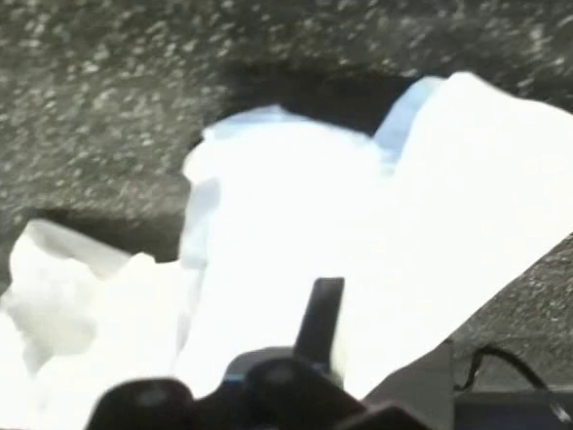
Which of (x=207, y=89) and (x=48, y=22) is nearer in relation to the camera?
(x=48, y=22)

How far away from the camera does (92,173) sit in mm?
279

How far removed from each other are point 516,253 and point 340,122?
6.8cm

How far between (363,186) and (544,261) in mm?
174

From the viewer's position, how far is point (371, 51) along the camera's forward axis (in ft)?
0.626

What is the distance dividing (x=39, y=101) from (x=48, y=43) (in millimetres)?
33

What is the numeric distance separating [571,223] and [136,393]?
0.144 metres

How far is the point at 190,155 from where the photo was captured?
0.246 metres

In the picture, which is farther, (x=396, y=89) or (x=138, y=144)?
(x=138, y=144)

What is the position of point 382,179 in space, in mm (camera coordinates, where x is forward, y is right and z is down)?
(185, 25, -9)

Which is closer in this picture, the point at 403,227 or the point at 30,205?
the point at 403,227

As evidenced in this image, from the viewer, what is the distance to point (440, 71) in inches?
7.69

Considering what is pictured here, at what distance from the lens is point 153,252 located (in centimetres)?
35.0

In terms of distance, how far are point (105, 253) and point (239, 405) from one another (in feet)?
0.754

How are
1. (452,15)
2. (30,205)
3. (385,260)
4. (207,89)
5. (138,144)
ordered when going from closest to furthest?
(452,15) < (385,260) < (207,89) < (138,144) < (30,205)

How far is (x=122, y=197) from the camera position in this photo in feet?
0.976

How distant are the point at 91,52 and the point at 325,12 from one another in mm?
69

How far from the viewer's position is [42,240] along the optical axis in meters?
0.317

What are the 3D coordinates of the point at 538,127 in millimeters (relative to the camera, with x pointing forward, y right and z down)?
(183, 67, -24)

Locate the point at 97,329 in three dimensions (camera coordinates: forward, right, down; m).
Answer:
(0.324, -0.078, 0.049)

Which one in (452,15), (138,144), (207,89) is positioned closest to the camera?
(452,15)

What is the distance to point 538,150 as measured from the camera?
0.614ft

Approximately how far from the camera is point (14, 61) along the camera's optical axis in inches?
8.48
